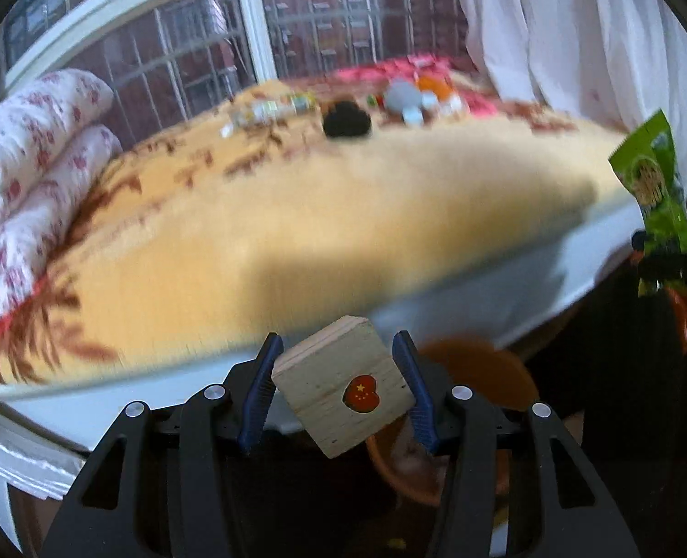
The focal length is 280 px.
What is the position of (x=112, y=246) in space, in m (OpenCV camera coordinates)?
(-0.241, -0.033, 0.219)

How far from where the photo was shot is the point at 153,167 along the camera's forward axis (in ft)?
1.20

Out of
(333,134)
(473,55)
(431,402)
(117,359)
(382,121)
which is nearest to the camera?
(431,402)

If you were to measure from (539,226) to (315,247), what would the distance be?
0.667 feet

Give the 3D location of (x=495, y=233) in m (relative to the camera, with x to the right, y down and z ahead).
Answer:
(0.122, -0.036, 0.201)

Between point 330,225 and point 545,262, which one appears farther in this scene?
point 545,262

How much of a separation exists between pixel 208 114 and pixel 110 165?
27.3cm

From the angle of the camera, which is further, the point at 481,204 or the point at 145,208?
the point at 145,208

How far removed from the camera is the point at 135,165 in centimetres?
39.3

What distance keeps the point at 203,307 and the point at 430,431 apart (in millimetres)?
160

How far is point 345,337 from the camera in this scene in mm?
77

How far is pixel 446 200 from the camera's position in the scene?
20.6cm

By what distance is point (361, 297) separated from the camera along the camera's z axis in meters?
0.18

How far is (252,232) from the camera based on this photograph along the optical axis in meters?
0.20

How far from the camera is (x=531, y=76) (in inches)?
19.05

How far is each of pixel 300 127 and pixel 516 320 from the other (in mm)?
512

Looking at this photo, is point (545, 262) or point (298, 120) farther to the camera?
point (298, 120)

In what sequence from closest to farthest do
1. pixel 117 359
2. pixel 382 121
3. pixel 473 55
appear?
pixel 117 359 < pixel 382 121 < pixel 473 55

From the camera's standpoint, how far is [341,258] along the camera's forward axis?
0.605 feet

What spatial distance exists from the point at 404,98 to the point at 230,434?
0.47 meters

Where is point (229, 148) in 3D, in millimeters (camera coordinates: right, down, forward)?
(-170, -193, 362)

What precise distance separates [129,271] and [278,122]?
1.133 ft

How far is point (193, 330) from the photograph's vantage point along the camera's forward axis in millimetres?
168
